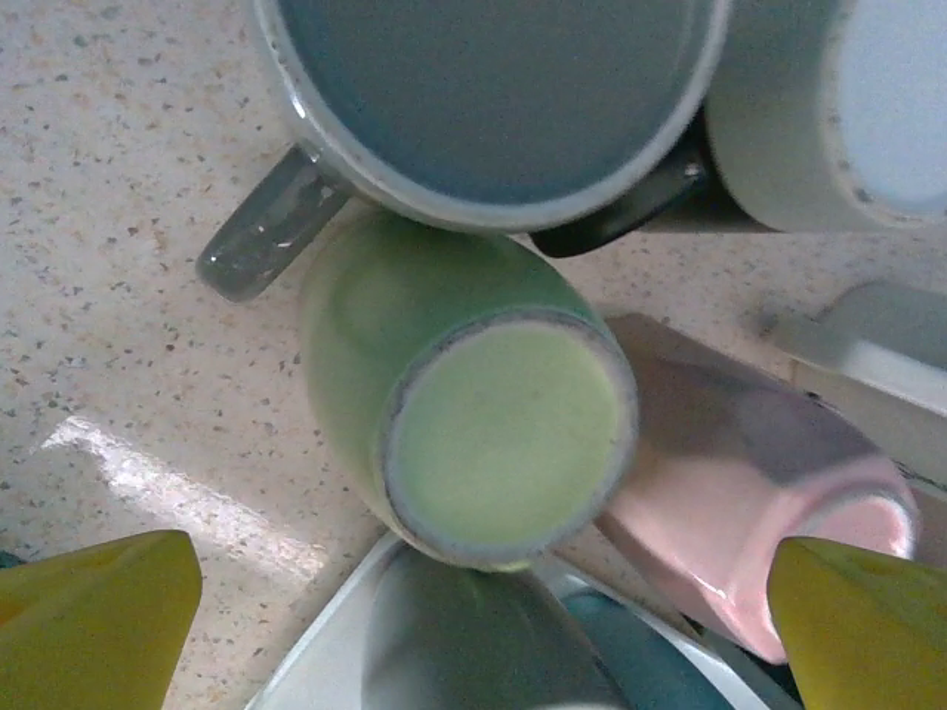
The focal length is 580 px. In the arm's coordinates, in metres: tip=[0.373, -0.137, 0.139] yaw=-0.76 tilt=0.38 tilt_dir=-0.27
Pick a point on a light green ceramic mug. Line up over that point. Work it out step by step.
Light green ceramic mug: at (496, 429)
Spot straight below the gripper: (442, 494)
Error right in the image ≈ 0.011 m
Error up in the image ≈ 0.013 m
Image right, in the arm's axes = (cos(yaw), sin(yaw)) = (cos(-0.76), sin(-0.76)) = (0.725, -0.689)
Image up, in the arm's axes = (-sin(yaw), cos(yaw)) = (0.689, 0.725)
Move = error right × image right + error up × image up = 0.011 × (0.725, -0.689) + 0.013 × (0.689, 0.725) = (0.017, 0.002) m
New position = tip + move = (0.373, -0.137) + (0.017, 0.002) = (0.390, -0.135) m
Length of the move = √(0.017² + 0.002²) = 0.017 m
Lined up to begin with (within 0.02 m)? 0.017 < 0.02, so yes
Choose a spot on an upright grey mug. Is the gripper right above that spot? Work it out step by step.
Upright grey mug: at (490, 89)
Spot straight below the gripper: (442, 494)
Error right in the image ≈ 0.007 m
Error up in the image ≈ 0.074 m
Image right, in the arm's axes = (cos(yaw), sin(yaw)) = (cos(-0.76), sin(-0.76)) = (0.725, -0.689)
Image up, in the arm's axes = (-sin(yaw), cos(yaw)) = (0.689, 0.725)
Move = error right × image right + error up × image up = 0.007 × (0.725, -0.689) + 0.074 × (0.689, 0.725) = (0.056, 0.049) m
New position = tip + move = (0.373, -0.137) + (0.056, 0.049) = (0.429, -0.088) m
Length of the move = √(0.056² + 0.049²) = 0.074 m
Lined up (within 0.02 m)? 0.074 ≥ 0.02, so no
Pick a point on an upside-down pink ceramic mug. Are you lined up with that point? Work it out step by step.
Upside-down pink ceramic mug: at (740, 503)
Spot straight below the gripper: (442, 494)
Error right in the image ≈ 0.075 m
Error up in the image ≈ -0.017 m
Image right, in the arm's axes = (cos(yaw), sin(yaw)) = (cos(-0.76), sin(-0.76)) = (0.725, -0.689)
Image up, in the arm's axes = (-sin(yaw), cos(yaw)) = (0.689, 0.725)
Move = error right × image right + error up × image up = 0.075 × (0.725, -0.689) + (-0.017) × (0.689, 0.725) = (0.043, -0.064) m
New position = tip + move = (0.373, -0.137) + (0.043, -0.064) = (0.416, -0.201) m
Length of the move = √(0.043² + (-0.064)²) = 0.077 m
Lined up (within 0.02 m)? 0.077 ≥ 0.02, so no
